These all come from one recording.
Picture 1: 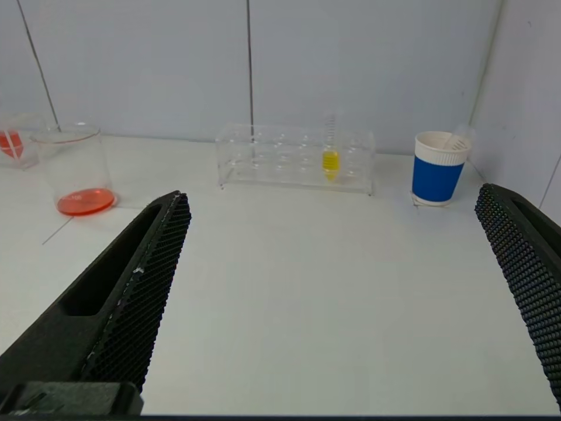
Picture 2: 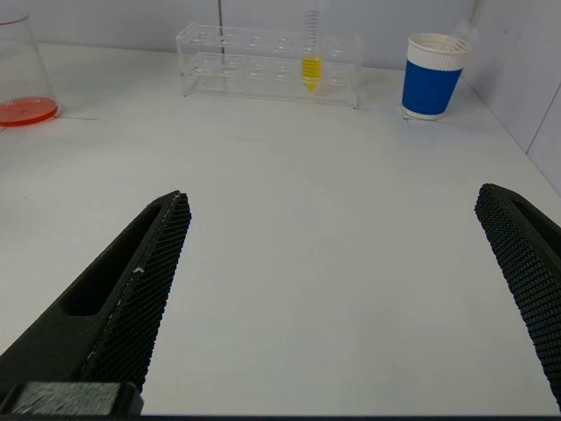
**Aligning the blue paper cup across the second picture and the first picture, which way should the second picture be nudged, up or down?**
down

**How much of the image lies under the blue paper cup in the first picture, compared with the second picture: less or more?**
less

